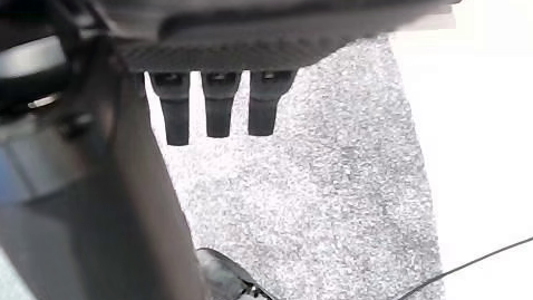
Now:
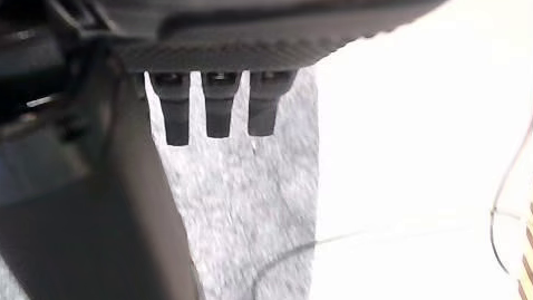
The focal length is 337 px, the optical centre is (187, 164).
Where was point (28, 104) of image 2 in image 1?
on the gripper
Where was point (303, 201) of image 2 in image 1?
[417, 221]
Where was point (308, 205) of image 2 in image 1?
[424, 226]
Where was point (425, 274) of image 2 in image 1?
out of view
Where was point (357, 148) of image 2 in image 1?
[471, 155]
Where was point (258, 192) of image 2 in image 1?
[362, 219]
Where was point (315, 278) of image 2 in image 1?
out of view
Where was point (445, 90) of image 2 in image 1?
out of view
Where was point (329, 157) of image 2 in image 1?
[438, 170]
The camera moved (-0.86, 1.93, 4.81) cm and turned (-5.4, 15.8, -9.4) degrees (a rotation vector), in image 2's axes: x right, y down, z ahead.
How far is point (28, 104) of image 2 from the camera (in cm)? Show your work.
Match in image 1: it moves with the camera, so can't triangulate
Estimated depth ≈ 5.4 cm
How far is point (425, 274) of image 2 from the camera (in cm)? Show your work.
Match in image 1: out of view, so can't triangulate
Estimated depth ≈ 57.6 cm
